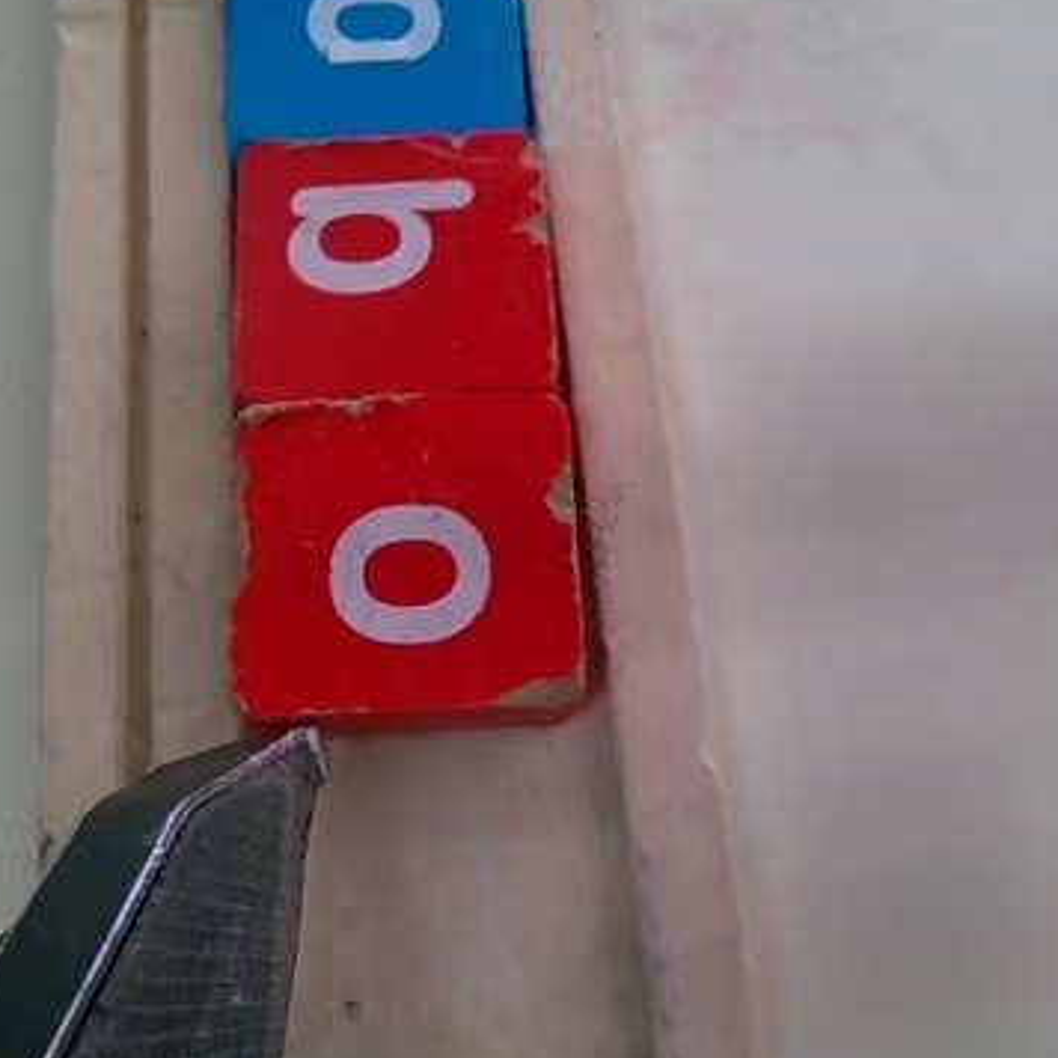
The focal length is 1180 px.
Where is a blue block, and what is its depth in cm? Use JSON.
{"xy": [352, 46], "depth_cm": 12.7}
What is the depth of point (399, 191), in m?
0.121
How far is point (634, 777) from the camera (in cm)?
11.4
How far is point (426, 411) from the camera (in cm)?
11.3
